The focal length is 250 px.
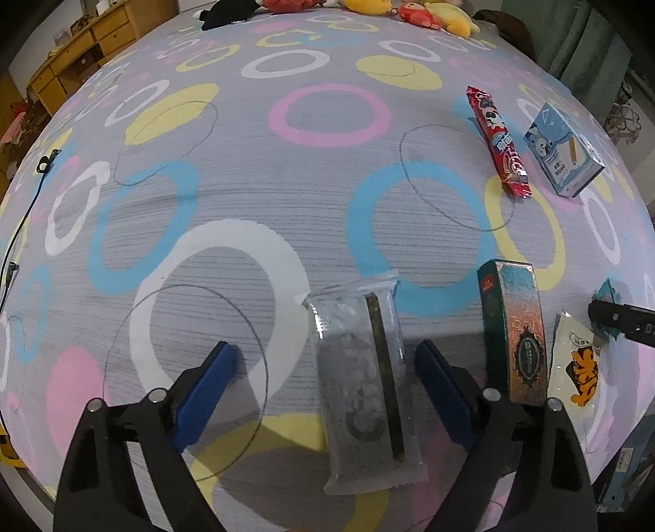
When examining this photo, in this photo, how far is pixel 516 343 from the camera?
96mm

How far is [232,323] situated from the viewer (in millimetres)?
115

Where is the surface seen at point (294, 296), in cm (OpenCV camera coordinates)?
(-1.4, 1.0, 12.1)

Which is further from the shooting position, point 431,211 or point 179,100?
point 179,100

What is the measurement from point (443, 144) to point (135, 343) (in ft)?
0.836

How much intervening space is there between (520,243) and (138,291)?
0.826 ft

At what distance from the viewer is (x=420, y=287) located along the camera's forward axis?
4.87 inches

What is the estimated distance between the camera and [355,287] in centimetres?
11.5

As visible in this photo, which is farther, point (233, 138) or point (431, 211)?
point (233, 138)

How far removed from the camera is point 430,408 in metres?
0.102

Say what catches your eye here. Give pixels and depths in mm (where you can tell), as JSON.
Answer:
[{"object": "clear plastic packet", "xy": [364, 389]}, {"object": "red snack wrapper", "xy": [498, 143], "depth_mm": 153}, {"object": "white-blue carton", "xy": [563, 149]}, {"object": "white snack packet", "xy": [581, 364]}, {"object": "green box", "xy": [514, 332], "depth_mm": 98}]

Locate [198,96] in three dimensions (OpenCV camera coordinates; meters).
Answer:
(-0.135, -0.192, 0.193)

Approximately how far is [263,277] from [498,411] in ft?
0.383

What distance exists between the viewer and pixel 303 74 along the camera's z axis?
203mm

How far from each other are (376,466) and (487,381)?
73 mm

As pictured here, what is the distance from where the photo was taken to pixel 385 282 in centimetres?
11.8

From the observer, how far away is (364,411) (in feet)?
0.300

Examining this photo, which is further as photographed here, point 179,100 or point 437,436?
point 179,100
